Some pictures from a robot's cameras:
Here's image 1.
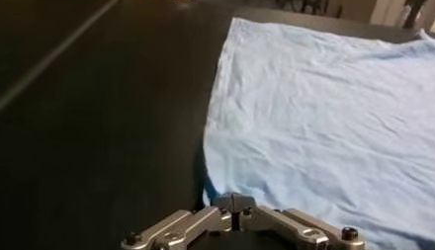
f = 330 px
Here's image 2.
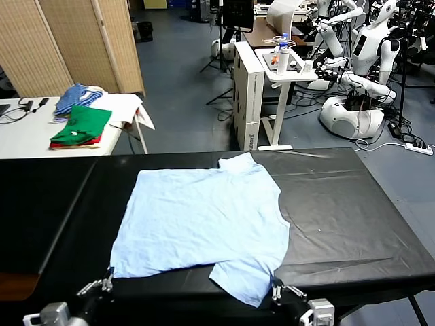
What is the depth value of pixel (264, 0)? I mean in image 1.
339.5 cm

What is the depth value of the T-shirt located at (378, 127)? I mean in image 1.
35.6 cm

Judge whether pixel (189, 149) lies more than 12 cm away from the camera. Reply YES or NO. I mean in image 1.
YES

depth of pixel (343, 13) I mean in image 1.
159.8 cm

